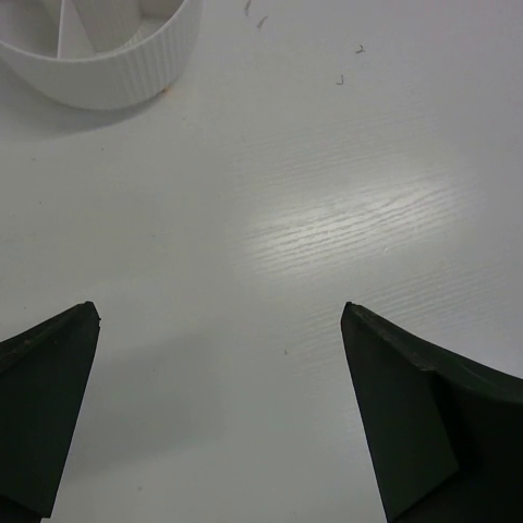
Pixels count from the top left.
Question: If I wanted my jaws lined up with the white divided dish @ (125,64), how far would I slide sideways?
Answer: left 2.2 in

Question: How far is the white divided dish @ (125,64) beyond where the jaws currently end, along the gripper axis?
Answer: 6.5 in

